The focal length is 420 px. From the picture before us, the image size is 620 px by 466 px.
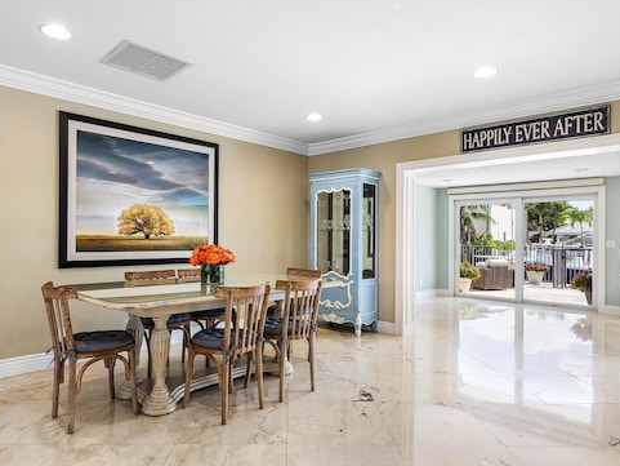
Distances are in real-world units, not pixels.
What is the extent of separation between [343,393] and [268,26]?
2.69m

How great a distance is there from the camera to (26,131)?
11.6ft

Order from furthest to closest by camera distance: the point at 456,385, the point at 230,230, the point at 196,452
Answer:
1. the point at 230,230
2. the point at 456,385
3. the point at 196,452

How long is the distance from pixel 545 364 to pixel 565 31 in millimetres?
2934

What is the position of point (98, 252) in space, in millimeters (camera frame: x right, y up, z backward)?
(-2035, -183, -3990)

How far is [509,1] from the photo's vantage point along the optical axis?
2.41 metres

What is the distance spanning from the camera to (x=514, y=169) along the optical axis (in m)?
6.44

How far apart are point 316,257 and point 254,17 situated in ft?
11.4

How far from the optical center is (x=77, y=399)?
10.1 ft

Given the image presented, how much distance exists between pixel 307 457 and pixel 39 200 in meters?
3.09

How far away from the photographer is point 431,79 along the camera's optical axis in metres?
3.59

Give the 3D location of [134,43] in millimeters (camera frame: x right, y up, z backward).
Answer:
(-1249, 1351, -2933)

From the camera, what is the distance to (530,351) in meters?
4.51

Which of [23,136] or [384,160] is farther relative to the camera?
[384,160]

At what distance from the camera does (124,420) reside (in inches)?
108

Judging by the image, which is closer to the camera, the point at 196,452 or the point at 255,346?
the point at 196,452

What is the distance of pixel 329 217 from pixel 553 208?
4.82m

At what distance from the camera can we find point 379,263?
541cm

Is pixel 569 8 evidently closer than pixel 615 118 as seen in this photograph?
Yes

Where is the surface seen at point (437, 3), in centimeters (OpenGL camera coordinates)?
(74, 133, -243)

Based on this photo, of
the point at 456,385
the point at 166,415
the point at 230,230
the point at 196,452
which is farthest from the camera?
the point at 230,230

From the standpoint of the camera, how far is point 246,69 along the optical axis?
338cm

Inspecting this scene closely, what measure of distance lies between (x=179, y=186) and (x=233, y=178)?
0.77 m
